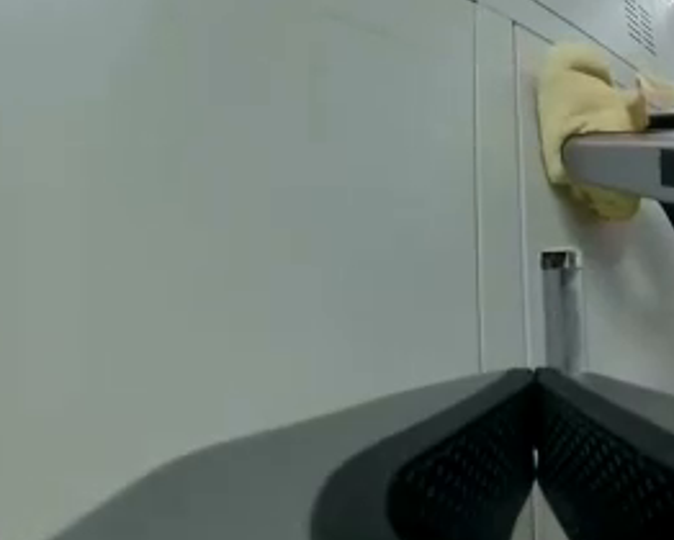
<question>Point to the cloth.</question>
<answer><585, 111></answer>
